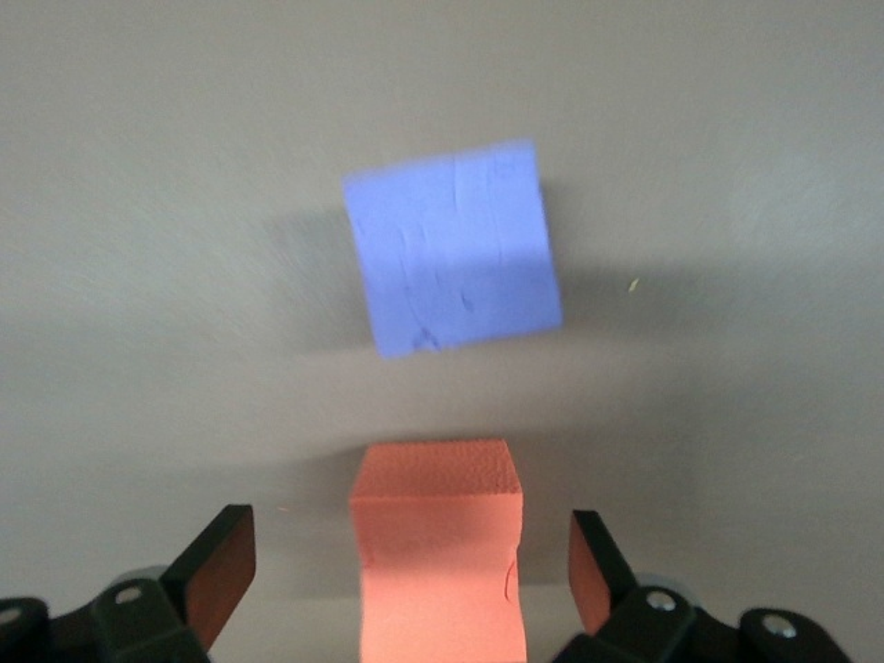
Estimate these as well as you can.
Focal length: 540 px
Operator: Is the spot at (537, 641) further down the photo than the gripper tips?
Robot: Yes
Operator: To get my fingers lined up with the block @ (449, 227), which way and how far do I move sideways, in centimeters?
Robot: Right 1.1 cm
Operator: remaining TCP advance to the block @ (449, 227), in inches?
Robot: 0.3 in
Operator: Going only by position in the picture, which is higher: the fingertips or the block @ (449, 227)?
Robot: The block @ (449, 227)
